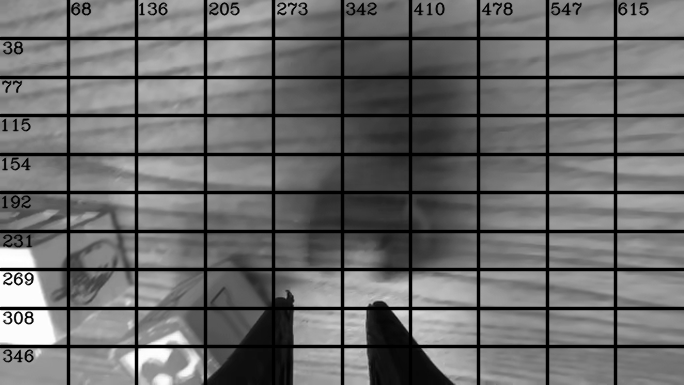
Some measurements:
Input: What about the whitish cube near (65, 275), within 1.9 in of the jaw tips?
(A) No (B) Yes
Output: (A) No
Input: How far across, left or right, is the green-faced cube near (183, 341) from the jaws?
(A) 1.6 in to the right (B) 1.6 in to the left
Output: (B) 1.6 in to the left
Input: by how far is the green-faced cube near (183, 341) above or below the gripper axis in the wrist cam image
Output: 0.1 in down.
